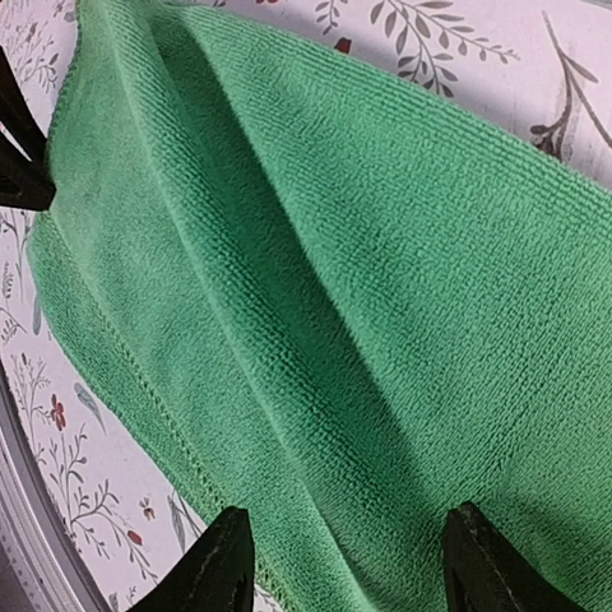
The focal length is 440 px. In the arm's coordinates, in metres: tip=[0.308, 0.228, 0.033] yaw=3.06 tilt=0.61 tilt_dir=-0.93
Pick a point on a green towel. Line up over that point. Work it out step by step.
Green towel: pixel (361, 318)
Spot straight below the gripper: (354, 518)
Offset right in the image ≈ 0.001 m
Offset up in the image ≈ 0.048 m
Image right, in the arm's axes = (cos(yaw), sin(yaw)) = (cos(3.06), sin(3.06)) = (-0.997, 0.082)
Image up, in the arm's axes = (-sin(yaw), cos(yaw)) = (-0.082, -0.997)
Move = offset right × image right + offset up × image up = 0.001 × (-0.997, 0.082) + 0.048 × (-0.082, -0.997) = (-0.005, -0.048) m
New position = tip + move = (0.308, 0.228) + (-0.005, -0.048) = (0.303, 0.180) m
Length of the move = √((-0.005)² + (-0.048)²) = 0.048 m
Lined up already (within 0.02 m)? 0.048 ≥ 0.02, so no
